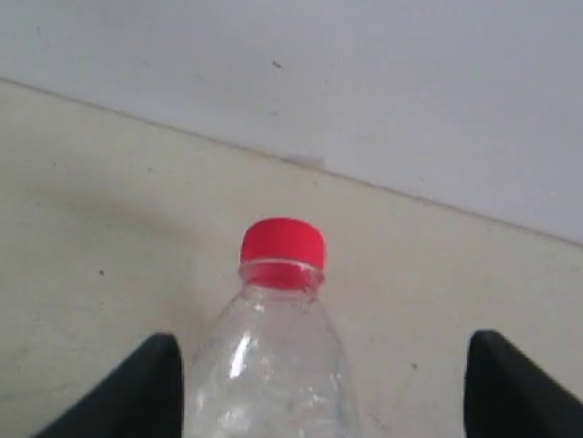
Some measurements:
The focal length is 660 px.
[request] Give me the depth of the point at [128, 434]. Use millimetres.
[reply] 89 mm
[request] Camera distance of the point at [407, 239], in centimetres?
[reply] 29.5 cm
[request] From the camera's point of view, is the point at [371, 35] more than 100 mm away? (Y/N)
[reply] Y
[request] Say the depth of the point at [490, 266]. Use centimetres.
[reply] 28.6 cm
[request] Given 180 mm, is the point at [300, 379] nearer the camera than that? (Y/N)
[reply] N
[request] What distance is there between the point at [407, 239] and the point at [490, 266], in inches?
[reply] 1.5 in
